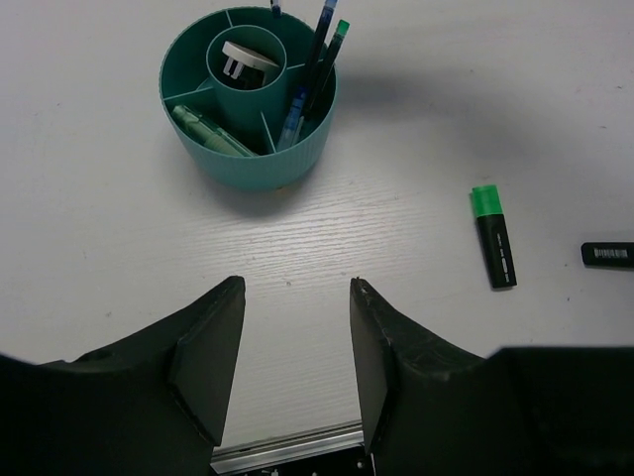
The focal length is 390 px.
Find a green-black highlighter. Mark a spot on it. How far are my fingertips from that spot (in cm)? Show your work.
Where the fingertips would meet: at (295, 285), depth ≈ 14.9 cm
Green-black highlighter: at (485, 197), depth ≈ 39.4 cm
Ahead = object depth − fingertip depth = 39.4 − 14.9 = 24.5 cm
Right of the fingertips ≈ 18.5 cm
Down from the fingertips ≈ -6.1 cm
Straight-line distance = √(ahead² + right² + down²) = √(24.5² + 18.5² + (-6.1)²) = 31.3 cm
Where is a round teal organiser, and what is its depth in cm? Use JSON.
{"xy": [252, 114], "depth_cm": 31.7}
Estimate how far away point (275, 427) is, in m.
0.345
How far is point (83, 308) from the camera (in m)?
0.362
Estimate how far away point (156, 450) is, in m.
0.071
